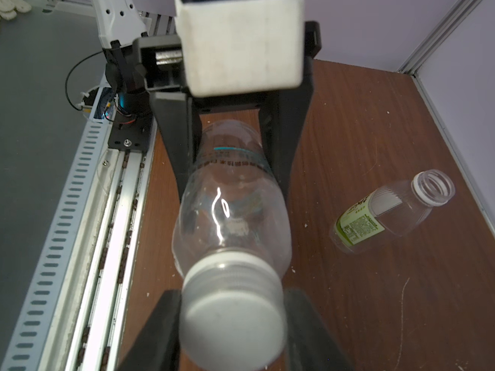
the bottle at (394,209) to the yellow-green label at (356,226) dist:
6 centimeters.
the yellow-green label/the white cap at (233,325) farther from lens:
The yellow-green label.
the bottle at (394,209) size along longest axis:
18 centimeters.
